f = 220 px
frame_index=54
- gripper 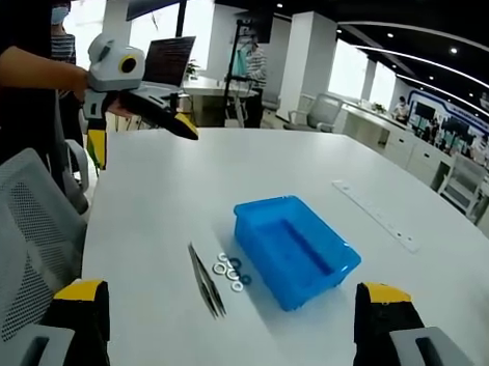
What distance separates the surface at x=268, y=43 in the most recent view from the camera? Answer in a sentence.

The surface at x=268, y=43 in the most recent view sits about 1.59 m away.

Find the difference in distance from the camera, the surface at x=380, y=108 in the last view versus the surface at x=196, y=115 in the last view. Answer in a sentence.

Depth difference is 1.67 m.

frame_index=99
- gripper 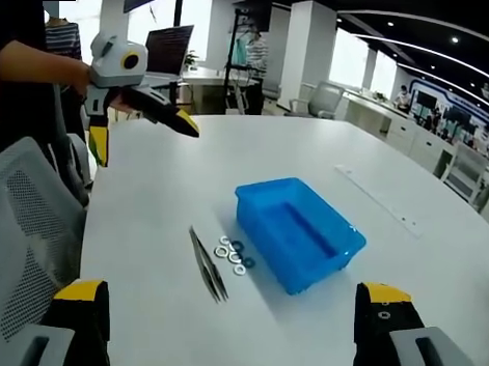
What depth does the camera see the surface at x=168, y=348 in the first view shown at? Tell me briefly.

Estimated at 0.17 m.

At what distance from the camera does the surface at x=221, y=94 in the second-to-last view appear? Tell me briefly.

About 2.14 m from the camera.

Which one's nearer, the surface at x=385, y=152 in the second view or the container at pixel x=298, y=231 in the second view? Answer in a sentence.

The closer one is the container at pixel x=298, y=231 in the second view.

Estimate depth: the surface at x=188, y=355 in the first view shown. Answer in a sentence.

It's roughly 0.17 m from the lens.

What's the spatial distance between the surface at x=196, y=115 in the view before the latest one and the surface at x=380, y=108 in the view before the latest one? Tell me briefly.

roughly 4.51 m

